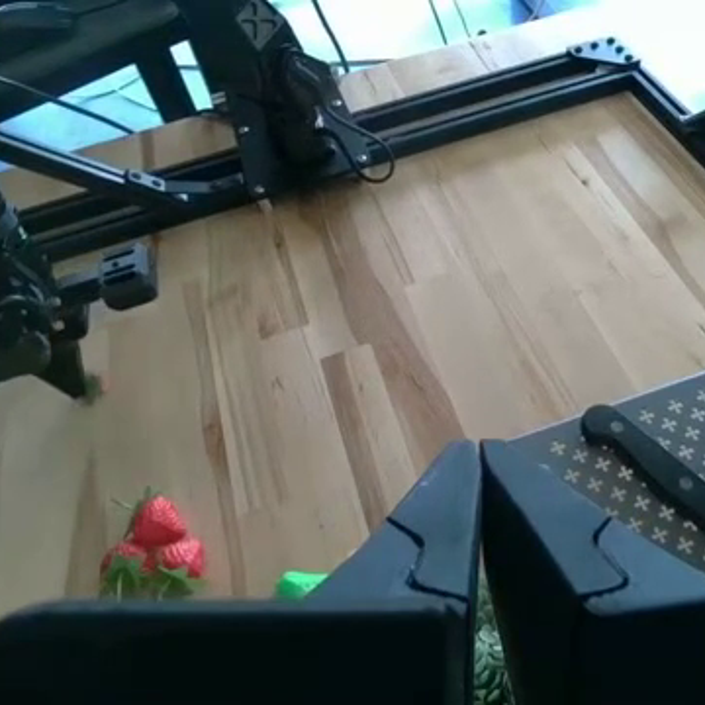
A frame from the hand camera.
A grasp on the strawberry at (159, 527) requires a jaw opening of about 38 millimetres.
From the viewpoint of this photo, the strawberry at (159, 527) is 426 millimetres away.
